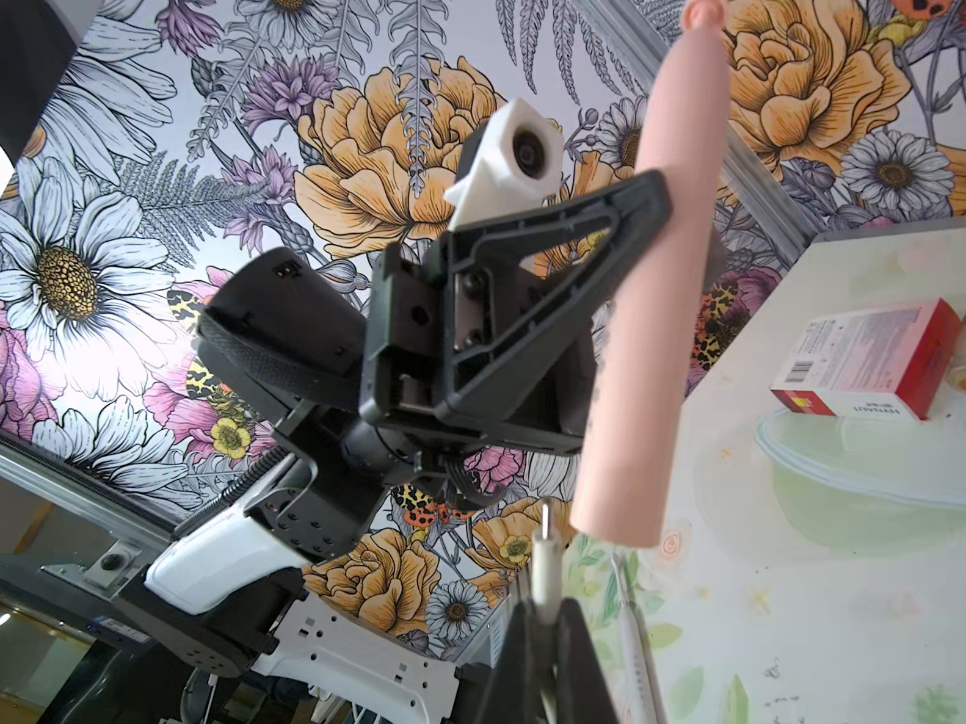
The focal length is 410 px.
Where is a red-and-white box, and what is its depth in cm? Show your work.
Position in the image: (867, 362)
Edges: (862, 416), (869, 309)
Size in pixels = sqrt((869 - 862)**2 + (416 - 309)**2) = 107 px
Actual size ~ 10.4 cm
Depth = focal length * actual size / size in pixels = 410 * 10.4 / 107 = 39.9 cm
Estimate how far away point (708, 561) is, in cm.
45.7
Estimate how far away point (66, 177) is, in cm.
56.0
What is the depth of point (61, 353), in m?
0.607
